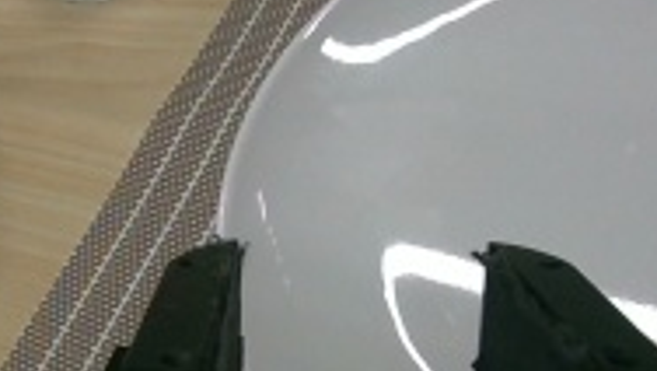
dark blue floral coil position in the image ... Not found
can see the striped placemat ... YES
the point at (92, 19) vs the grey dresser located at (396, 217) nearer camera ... No grey dresser in view
